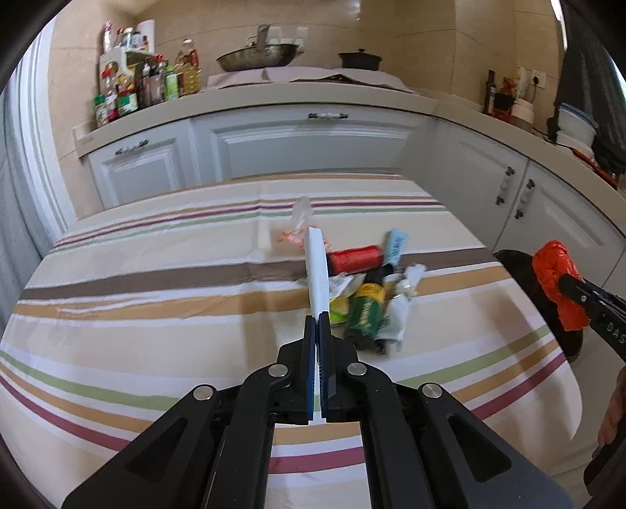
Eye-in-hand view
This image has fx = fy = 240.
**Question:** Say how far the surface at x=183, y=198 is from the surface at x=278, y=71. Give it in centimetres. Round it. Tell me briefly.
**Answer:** The distance from the surface at x=183, y=198 to the surface at x=278, y=71 is 55 centimetres.

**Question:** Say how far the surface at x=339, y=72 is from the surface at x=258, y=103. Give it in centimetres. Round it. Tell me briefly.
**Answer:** The distance from the surface at x=339, y=72 to the surface at x=258, y=103 is 28 centimetres.

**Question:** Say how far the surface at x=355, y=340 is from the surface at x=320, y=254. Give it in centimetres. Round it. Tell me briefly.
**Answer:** The distance from the surface at x=355, y=340 to the surface at x=320, y=254 is 7 centimetres.

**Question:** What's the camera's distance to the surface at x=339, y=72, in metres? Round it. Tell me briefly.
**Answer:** The camera sees the surface at x=339, y=72 at a depth of 0.57 metres.

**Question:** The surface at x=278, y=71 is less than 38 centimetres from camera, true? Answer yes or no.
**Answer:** no

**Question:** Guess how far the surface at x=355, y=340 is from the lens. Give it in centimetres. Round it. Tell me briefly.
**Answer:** From where the picture was taken, the surface at x=355, y=340 is about 16 centimetres away.

